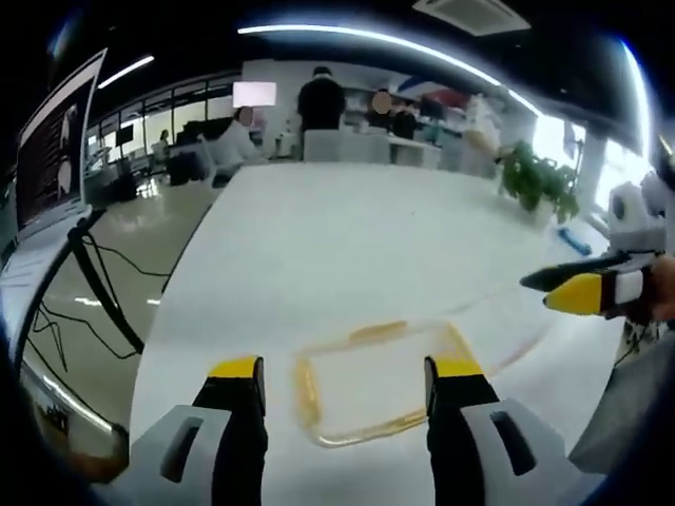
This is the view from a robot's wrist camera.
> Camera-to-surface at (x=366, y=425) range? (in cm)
15.6
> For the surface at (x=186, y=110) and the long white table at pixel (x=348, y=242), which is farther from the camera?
surface at (x=186, y=110)
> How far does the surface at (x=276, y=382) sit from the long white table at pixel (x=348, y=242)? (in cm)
27.0
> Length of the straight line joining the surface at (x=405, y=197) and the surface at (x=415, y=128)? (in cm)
378.6
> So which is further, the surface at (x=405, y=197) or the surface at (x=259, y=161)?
surface at (x=259, y=161)
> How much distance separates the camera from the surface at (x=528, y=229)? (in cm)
56.9
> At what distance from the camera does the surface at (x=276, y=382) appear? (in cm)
18.6
